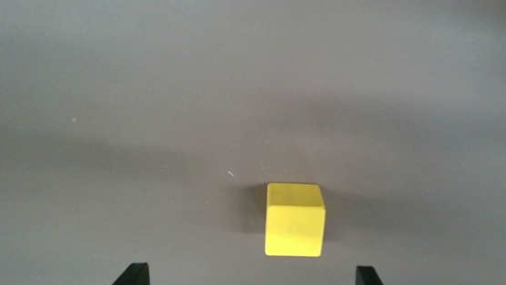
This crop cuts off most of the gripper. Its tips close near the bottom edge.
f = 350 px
Robot self-check: advance 29 centimeters in gripper direction; still short of the block?
Answer: No.
How far left/right must the TCP travel to sit in line with the block?
Answer: Right by 2.6 centimeters.
